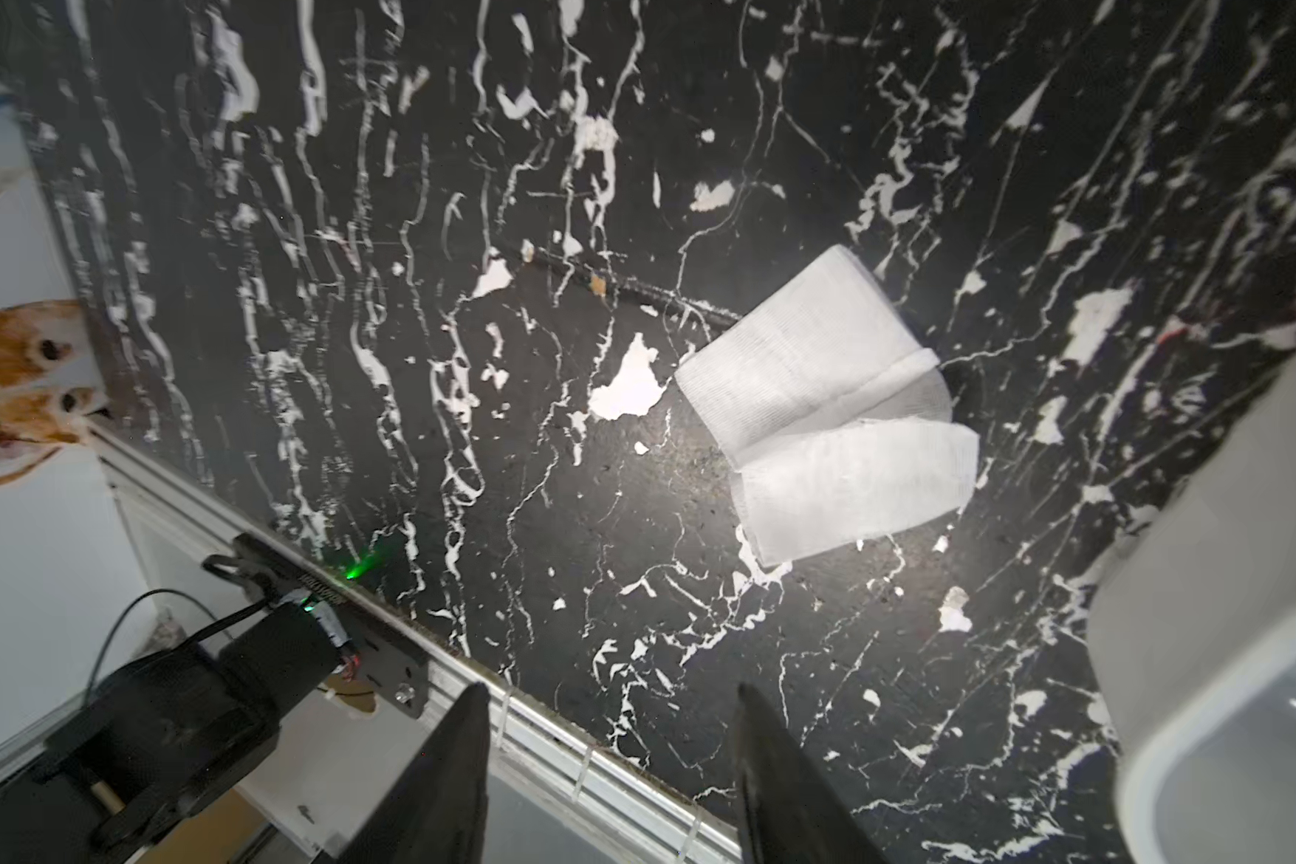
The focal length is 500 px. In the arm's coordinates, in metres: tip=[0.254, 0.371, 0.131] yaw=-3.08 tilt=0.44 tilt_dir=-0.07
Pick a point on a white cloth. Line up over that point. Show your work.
White cloth: pixel (818, 394)
Where the gripper would land: (734, 467)
Offset right in the picture ~ 0.024 m
Offset up in the picture ~ 0.026 m
Picture right, in the arm's axes = (cos(yaw), sin(yaw)) = (cos(-3.08), sin(-3.08)) = (-0.998, -0.062)
Picture up, in the arm's axes = (-sin(yaw), cos(yaw)) = (0.062, -0.998)
Move = offset right * picture right + offset up * picture up = 0.024 * (-0.998, -0.062) + 0.026 * (0.062, -0.998) = (-0.022, -0.027) m
Target = tip + move = (0.254, 0.371) + (-0.022, -0.027) = (0.232, 0.344) m
Length of the move = sqrt((-0.022)**2 + (-0.027)**2) = 0.035 m
Lined up before the move (within 0.02 m)? 0.035 >= 0.02, so no
